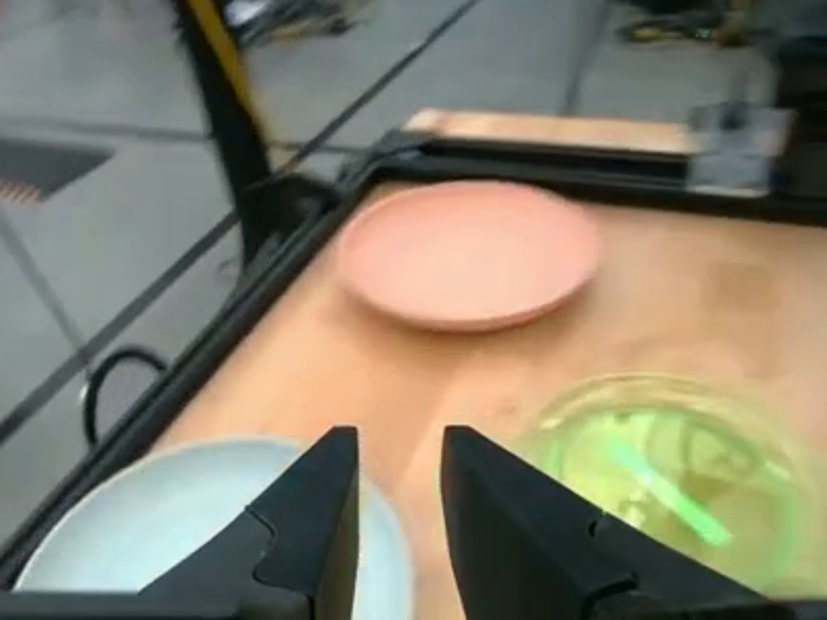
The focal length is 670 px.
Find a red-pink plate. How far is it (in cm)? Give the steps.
Position in the image: (464, 253)
Opposite edges: (337, 256), (600, 256)
Apparent size = 600 - 337 = 263 px
True size ≈ 20.3 cm
Distance = focal length · true size / apparent size = 670 · 20.3 / 263 = 51.7 cm
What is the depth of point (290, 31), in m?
3.940
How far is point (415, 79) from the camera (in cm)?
306.7
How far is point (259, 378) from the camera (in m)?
0.460
